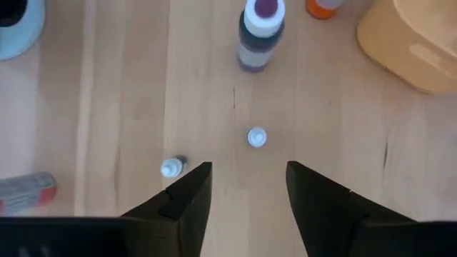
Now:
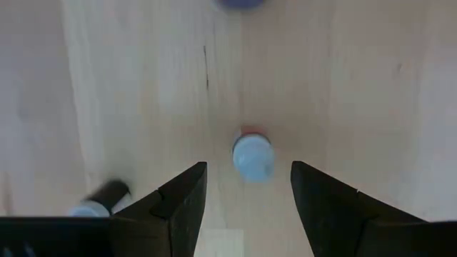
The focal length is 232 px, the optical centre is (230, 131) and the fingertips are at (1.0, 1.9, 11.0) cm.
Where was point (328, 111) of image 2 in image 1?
[296, 122]
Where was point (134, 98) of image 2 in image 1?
[196, 111]
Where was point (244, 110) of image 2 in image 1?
[253, 120]
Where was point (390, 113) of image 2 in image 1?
[328, 126]
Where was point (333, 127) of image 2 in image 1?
[299, 131]
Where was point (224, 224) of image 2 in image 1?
[238, 185]
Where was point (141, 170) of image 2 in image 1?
[195, 149]
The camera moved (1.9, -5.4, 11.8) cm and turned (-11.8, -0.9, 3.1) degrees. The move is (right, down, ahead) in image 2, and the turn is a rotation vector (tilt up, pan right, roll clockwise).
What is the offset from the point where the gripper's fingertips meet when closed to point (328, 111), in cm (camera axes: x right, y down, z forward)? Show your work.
Same point in image 1: (296, 122)
Lens distortion: small
Without the rotation = (296, 122) rotated by (11.8, 0.9, -3.1) degrees = (300, 69)
Disparity in y = 69 - 111 = -42 px
Pixels from centre = 69 - 131 = -62 px
Depth = (focal length · move down - pixels from centre · move ahead) / disparity = (232 · (-5.4) - (-62) · 11.8) / (-42) = (-1252.8 - (-731.6)) / (-42) = -521.2 / (-42) = 12.4 cm
Right of the camera = (x - centre x) · depth / focal length = (328 - 230) · 12.4 / 232 = 5.2 cm
Down from the camera = (y - centre y) · depth / focal length = (111 - 131) · 12.4 / 232 = -1.1 cm
Offset = (right, down, depth) - fingertips = (5.2, -1.1, 12.4) - (1.0, 1.9, 11.0) = (4.2, -3.0, 1.4) cm
Would closing now pinch that exact spot? no
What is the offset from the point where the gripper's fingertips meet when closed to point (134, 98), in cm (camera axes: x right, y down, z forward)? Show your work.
Same point in image 1: (196, 111)
Lens distortion: small
Without the rotation = (196, 111) rotated by (11.8, 0.9, -3.1) degrees = (196, 63)
Disparity in x = 196 - 134 = 62 px
Pixels from centre = 196 - 230 = -34 px
Depth = (focal length · move right - pixels from centre · move ahead) / disparity = (232 · 1.9 - (-34) · 11.8) / 62 = (440.8 - (-401.2)) / 62 = 842 / 62 = 13.6 cm
Right of the camera = (x - centre x) · depth / focal length = (134 - 230) · 13.6 / 232 = -5.6 cm
Down from the camera = (y - centre y) · depth / focal length = (98 - 131) · 13.6 / 232 = -1.9 cm
Offset = (right, down, depth) - fingertips = (-5.6, -1.9, 13.6) - (1.0, 1.9, 11.0) = (-6.6, -3.8, 2.6) cm
Would closing now pinch that exact spot? no
